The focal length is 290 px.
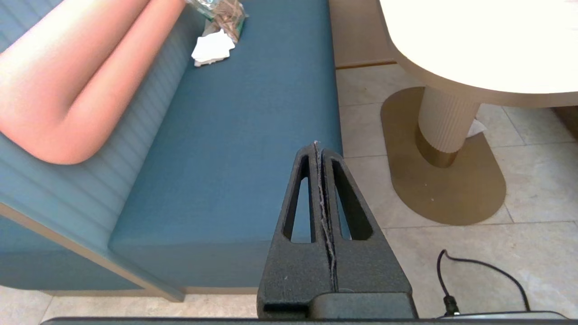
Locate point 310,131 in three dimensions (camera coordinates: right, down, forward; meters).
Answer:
(0.049, -0.087, 0.746)

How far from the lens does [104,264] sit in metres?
0.65

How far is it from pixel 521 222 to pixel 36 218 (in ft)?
4.28

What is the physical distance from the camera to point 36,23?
0.54 m

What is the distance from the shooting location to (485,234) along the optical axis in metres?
0.98

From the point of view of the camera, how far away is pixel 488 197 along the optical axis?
1050 millimetres

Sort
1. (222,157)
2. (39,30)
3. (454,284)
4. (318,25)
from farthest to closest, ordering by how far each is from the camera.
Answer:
(318,25)
(454,284)
(222,157)
(39,30)

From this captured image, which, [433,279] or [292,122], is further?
[433,279]

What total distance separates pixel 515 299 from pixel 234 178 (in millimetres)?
877

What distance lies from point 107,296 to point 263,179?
0.81 metres

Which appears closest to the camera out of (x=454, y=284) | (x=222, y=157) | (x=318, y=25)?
(x=222, y=157)

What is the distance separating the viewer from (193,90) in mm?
939

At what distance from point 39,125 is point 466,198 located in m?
1.21

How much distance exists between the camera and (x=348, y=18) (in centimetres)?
145.5

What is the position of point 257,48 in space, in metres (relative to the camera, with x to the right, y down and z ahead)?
(-0.118, -0.407, 1.027)

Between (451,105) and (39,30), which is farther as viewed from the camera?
(451,105)

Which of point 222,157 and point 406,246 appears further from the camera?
point 406,246

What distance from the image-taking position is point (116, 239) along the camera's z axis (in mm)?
628

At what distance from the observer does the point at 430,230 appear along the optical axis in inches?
39.86

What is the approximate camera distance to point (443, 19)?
1.436ft

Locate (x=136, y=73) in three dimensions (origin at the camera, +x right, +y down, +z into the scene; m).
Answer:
(-0.382, -0.227, 0.724)

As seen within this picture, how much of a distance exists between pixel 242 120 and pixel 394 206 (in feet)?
2.12

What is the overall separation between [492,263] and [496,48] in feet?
2.62
